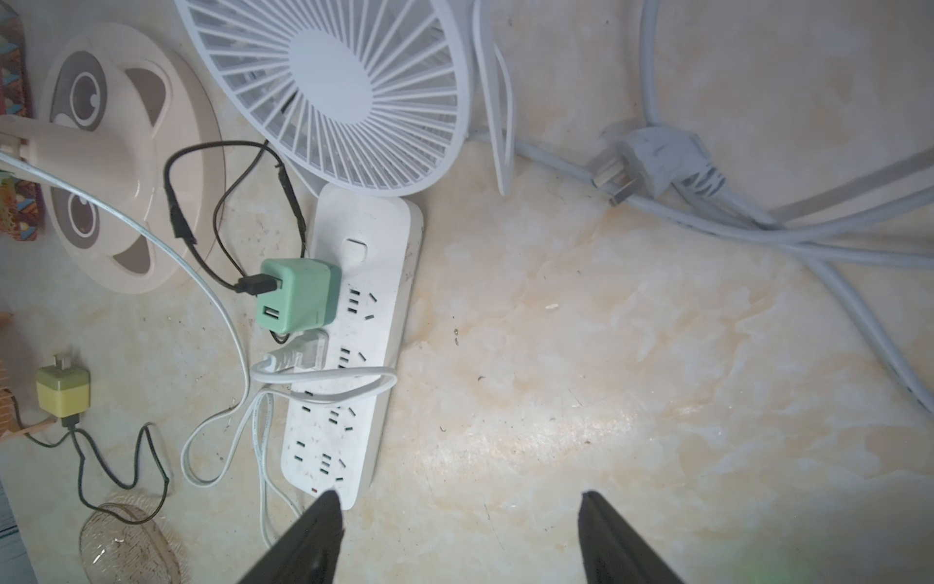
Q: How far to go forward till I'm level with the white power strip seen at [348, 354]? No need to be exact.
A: Something like 13 cm.
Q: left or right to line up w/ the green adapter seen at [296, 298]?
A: Confirmed: left.
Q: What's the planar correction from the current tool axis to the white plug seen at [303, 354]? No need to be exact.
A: The sideways and vertical offset from the gripper's axis to the white plug seen at [303, 354] is 11 cm to the left and 4 cm down.
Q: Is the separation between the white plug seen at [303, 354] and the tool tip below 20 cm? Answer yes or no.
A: yes
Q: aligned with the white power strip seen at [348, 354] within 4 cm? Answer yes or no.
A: no
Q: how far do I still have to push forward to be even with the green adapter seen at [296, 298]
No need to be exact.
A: Approximately 11 cm.
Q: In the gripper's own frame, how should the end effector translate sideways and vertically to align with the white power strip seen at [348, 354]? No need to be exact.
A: You'd move 8 cm to the left and 5 cm down.
